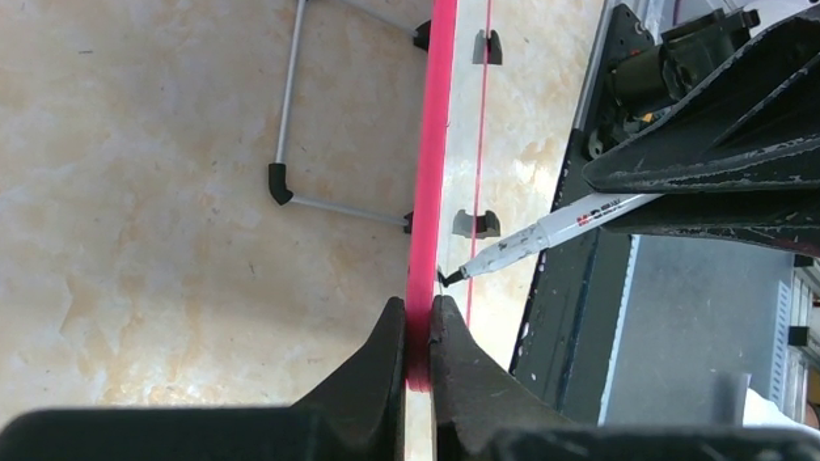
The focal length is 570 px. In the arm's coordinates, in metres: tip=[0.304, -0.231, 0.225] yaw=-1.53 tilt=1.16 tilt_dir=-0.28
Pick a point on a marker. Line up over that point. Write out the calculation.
Marker: at (599, 207)
Going straight down, the gripper lands at: (206, 327)
Error right in the picture ≈ 0.059 m
Error up in the picture ≈ 0.034 m
Picture right, in the arm's axes = (cos(yaw), sin(yaw)) = (cos(-1.53), sin(-1.53)) = (0.041, -0.999)
Picture up, in the arm's axes = (-sin(yaw), cos(yaw)) = (0.999, 0.041)
Move = error right × picture right + error up × picture up = 0.059 × (0.041, -0.999) + 0.034 × (0.999, 0.041) = (0.036, -0.058) m
Target = tip + move = (0.304, -0.231) + (0.036, -0.058) = (0.340, -0.289) m
Distance to move = √(0.036² + (-0.058)²) = 0.068 m
Lined up to begin with (within 0.02 m)? 0.068 ≥ 0.02, so no
